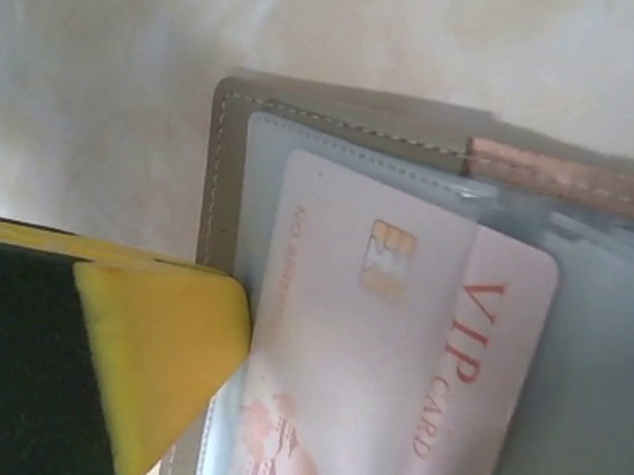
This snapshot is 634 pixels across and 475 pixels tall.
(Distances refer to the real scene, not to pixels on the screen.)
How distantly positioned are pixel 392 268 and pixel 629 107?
0.146 feet

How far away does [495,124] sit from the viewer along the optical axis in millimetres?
99

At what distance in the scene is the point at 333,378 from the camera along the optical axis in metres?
0.121

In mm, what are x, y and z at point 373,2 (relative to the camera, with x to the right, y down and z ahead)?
(10, -39, 112)

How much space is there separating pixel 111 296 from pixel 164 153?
0.196 feet

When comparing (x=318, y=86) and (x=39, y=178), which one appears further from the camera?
(x=39, y=178)

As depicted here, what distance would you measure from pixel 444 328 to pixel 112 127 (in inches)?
3.83

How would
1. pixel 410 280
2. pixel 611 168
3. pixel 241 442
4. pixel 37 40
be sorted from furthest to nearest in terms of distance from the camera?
1. pixel 37 40
2. pixel 241 442
3. pixel 410 280
4. pixel 611 168

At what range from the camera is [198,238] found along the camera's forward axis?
0.478 feet

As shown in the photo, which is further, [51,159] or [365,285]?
[51,159]

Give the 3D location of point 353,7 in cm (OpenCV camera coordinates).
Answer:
(0.6, -3.9, 11.5)

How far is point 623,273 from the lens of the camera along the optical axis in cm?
8.8

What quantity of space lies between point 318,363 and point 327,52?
0.184 ft

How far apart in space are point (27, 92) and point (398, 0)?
0.383ft

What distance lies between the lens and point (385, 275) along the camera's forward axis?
112 mm

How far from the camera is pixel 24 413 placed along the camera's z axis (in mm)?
93

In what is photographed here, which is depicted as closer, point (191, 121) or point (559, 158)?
point (559, 158)

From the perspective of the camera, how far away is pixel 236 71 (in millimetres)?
134

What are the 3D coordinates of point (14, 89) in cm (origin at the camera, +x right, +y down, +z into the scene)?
(-8.1, -3.9, 18.9)

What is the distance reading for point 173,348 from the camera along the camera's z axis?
108 mm

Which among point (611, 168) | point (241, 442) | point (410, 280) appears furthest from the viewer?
point (241, 442)

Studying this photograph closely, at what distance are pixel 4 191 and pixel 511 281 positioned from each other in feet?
0.514

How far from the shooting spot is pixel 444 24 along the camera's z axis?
10.4cm
